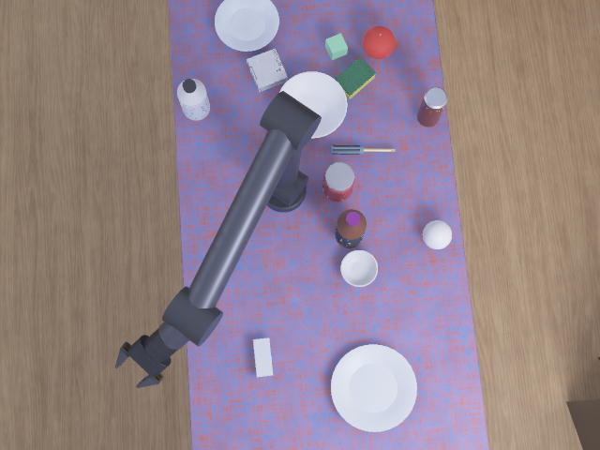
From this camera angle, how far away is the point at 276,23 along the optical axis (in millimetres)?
2137

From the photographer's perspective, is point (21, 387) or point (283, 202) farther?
point (21, 387)

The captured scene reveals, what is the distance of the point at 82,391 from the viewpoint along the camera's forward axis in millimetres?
2654

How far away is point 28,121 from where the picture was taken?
2844mm

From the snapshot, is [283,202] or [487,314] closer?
[283,202]

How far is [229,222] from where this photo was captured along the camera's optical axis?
1.661 m

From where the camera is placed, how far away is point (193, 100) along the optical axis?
78.54 inches

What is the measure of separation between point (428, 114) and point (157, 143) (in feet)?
3.639

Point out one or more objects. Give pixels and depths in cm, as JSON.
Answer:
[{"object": "block", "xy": [336, 46], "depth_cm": 210.0}, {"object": "bowl", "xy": [320, 98], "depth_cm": 210.9}]

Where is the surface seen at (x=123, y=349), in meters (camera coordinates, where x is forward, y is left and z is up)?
(1.760, 0.355, -0.250)

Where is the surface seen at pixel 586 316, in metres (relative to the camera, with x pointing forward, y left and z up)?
(2.705, -0.885, -0.282)

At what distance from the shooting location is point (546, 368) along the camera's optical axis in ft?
8.760

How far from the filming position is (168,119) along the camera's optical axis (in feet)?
9.336

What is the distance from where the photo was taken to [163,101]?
2.859 m

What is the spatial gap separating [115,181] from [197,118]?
0.798 metres

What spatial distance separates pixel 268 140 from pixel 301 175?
304mm

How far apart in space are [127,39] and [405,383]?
5.185 feet
